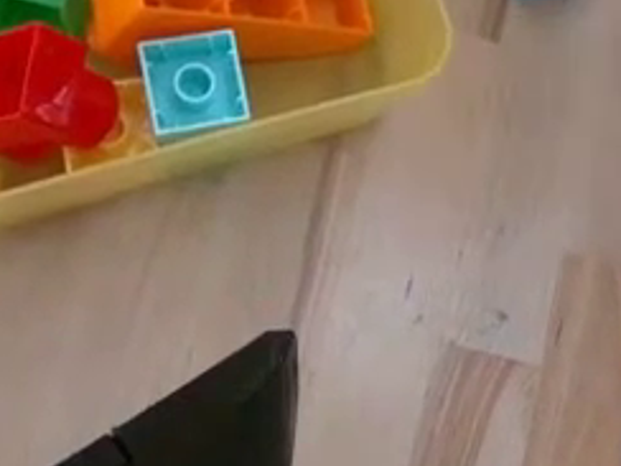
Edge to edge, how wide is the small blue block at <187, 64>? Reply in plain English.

3.2 cm or so.

